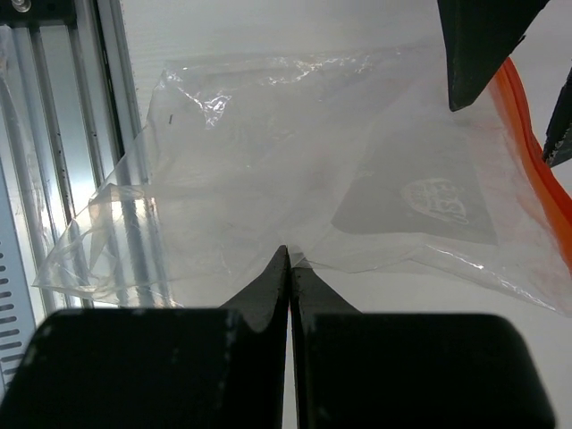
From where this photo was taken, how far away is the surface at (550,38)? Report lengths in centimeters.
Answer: Around 39.1cm.
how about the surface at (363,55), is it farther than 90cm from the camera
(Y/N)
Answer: N
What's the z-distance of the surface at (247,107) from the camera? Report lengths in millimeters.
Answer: Approximately 365mm.
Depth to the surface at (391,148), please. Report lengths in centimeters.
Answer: I'd estimate 39.0cm.
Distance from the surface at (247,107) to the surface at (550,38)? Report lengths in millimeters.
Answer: The distance is about 342mm.
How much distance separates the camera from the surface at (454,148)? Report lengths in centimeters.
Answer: Looks like 39.3cm.
